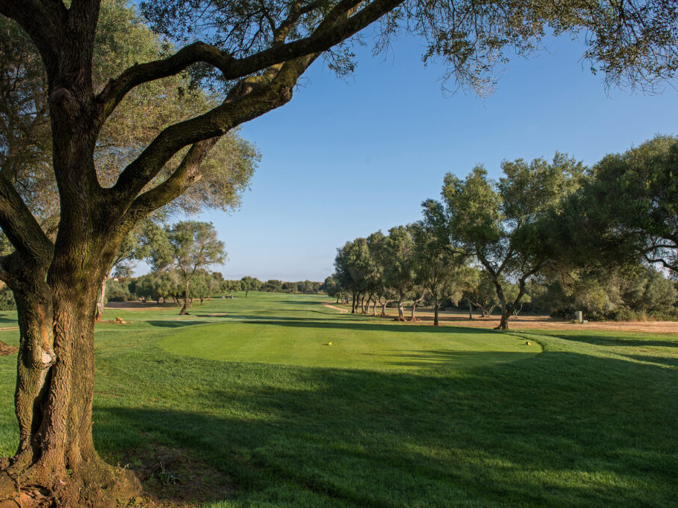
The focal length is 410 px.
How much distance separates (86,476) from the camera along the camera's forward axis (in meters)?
3.73

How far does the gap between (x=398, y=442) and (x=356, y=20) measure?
567 centimetres

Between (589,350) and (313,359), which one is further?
(589,350)

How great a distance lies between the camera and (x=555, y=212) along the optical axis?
2395cm

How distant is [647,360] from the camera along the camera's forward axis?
1349 cm

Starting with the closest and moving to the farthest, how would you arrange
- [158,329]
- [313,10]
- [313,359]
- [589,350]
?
[313,10] < [313,359] < [589,350] < [158,329]

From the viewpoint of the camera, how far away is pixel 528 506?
439 cm

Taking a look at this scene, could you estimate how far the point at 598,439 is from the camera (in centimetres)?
675

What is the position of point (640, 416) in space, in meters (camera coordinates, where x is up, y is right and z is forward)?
(-3.08, 5.70, 7.92)

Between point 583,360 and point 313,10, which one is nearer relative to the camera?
point 313,10

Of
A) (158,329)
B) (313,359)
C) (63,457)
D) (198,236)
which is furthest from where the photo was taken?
(198,236)

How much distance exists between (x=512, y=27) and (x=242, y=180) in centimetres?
887

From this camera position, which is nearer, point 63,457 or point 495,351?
point 63,457

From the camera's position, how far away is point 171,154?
13.0ft

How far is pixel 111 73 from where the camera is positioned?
10557mm

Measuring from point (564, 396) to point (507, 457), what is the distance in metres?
4.30

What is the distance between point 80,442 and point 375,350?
10789 millimetres

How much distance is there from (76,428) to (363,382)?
663 cm

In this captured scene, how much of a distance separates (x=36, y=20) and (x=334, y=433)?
6.40 metres

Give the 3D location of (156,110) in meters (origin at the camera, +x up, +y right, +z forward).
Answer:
(4.02, -5.11, 11.34)

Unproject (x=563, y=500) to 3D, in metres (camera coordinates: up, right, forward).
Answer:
(-2.71, 2.46, 4.57)

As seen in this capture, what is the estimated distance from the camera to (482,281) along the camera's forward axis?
36977 mm

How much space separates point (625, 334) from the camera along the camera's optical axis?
84.7 ft
